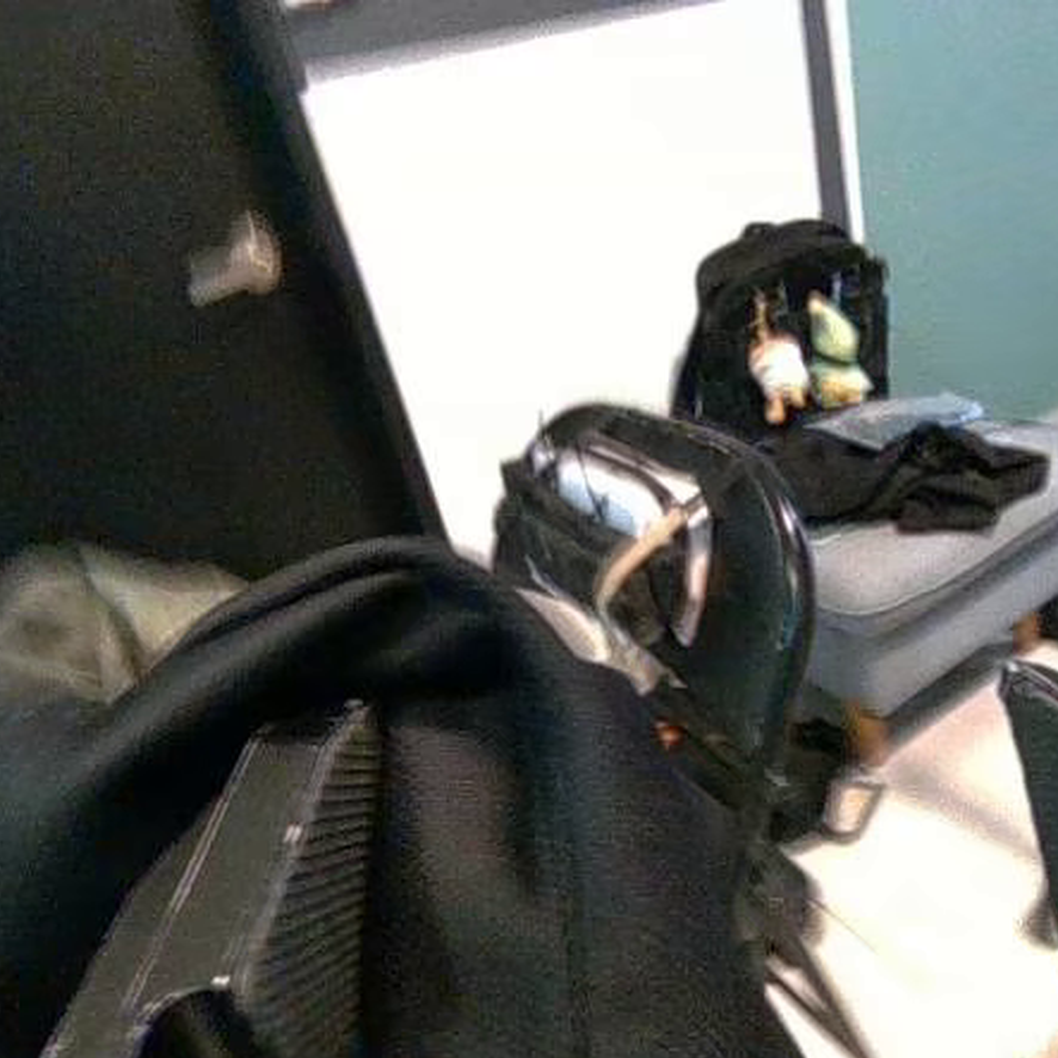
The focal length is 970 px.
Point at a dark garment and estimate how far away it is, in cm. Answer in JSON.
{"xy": [942, 478], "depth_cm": 115.7}
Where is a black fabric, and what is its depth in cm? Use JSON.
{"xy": [560, 997], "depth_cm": 8.6}
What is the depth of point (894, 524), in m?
1.175
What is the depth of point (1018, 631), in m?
1.420
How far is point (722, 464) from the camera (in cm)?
66.3
